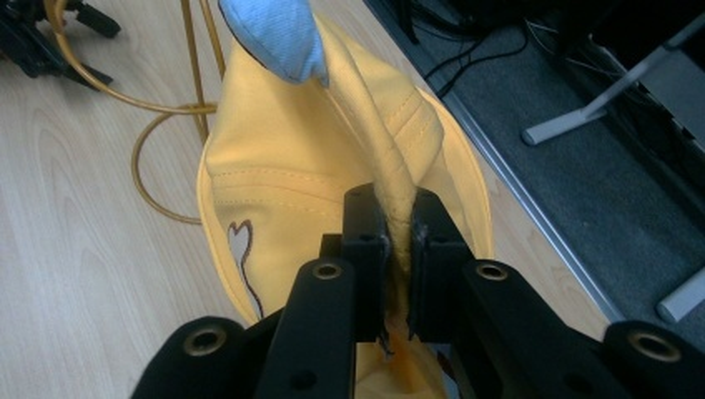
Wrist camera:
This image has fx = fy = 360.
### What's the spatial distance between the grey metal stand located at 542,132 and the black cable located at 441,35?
That's roughly 58.9 centimeters.

